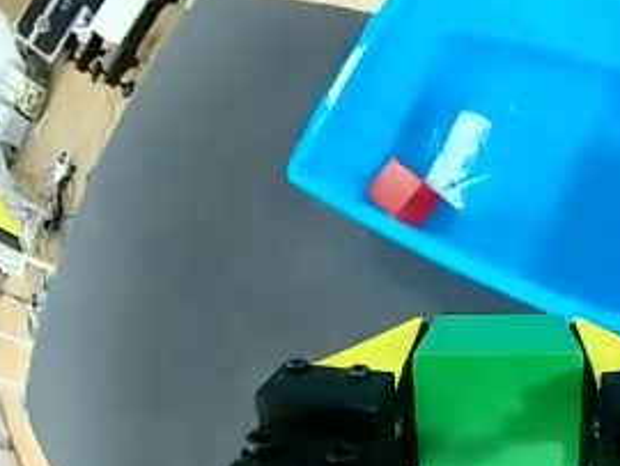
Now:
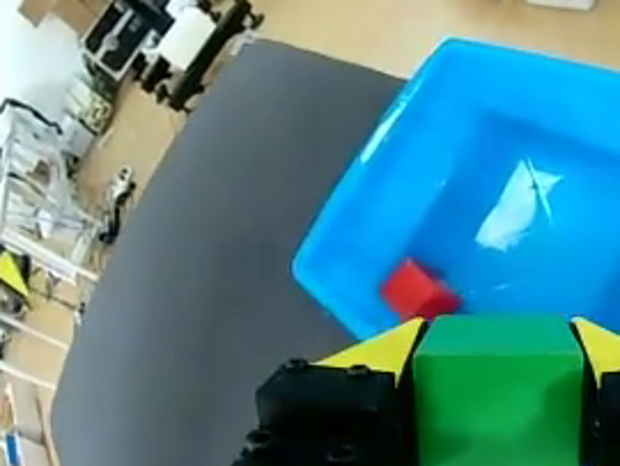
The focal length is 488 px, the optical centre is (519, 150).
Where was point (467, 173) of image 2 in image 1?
[436, 86]
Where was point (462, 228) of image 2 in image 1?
[436, 131]
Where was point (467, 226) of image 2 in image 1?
[440, 128]
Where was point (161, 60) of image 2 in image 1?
[95, 38]
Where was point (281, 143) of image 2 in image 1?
[248, 81]
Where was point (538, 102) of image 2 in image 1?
[501, 16]
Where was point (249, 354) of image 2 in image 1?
[232, 283]
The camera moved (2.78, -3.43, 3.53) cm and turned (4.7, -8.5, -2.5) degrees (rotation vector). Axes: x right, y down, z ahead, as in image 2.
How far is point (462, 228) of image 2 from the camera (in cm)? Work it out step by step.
Match in image 1: (436, 131)
Lens distortion: small
Without the rotation = (436, 131) rotated by (-4.7, 8.5, 2.5) degrees = (509, 169)
Shift in y = 169 - 228 = -59 px
Pixels from centre = 169 - 150 = 19 px
Depth = (focal length * move down - pixels from centre * move ahead) / shift = (488 * (-3.43) - 19 * 3.53) / (-59) = (-1673.84 - 67.07) / (-59) = -1740.91 / (-59) = 29.5 cm
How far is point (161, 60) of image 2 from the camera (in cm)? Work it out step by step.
Match in image 1: (95, 38)
Lens distortion: too large to triangulate
Depth by eye ~ 214.6 cm
